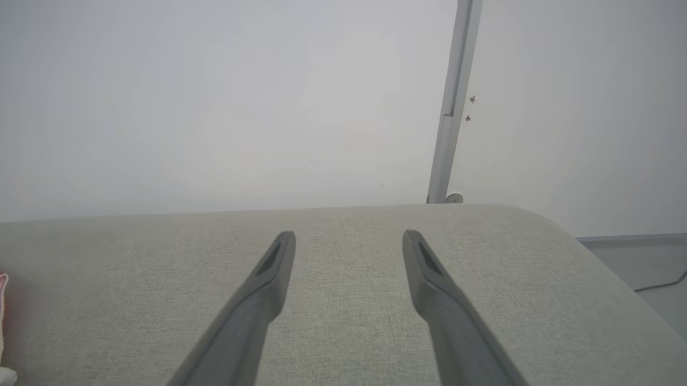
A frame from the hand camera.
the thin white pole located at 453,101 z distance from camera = 21.3 inches
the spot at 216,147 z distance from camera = 20.3 inches
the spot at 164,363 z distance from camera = 7.9 inches
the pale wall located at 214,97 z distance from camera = 18.4 inches
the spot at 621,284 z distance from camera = 11.0 inches
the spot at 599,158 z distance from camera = 25.2 inches
